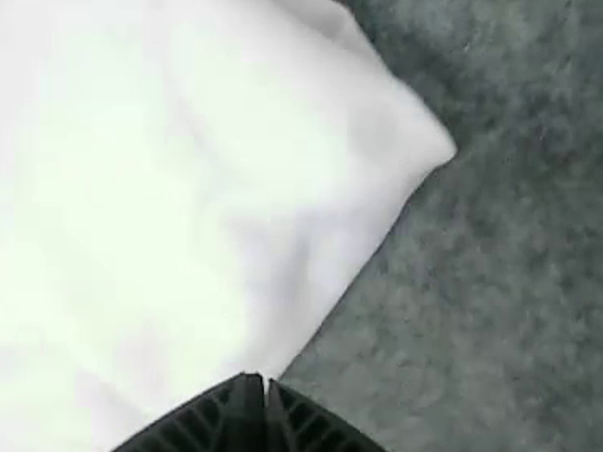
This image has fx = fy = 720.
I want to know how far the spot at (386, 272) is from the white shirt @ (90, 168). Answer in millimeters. approx 77 mm
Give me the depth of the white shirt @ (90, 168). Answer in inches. Looks like 6.7 in.
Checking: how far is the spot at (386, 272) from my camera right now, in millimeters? I'd say 187 mm.
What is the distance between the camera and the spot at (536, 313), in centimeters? 18.9 cm from the camera.
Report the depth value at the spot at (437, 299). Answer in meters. Somewhere near 0.189 m.
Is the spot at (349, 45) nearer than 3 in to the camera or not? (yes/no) No
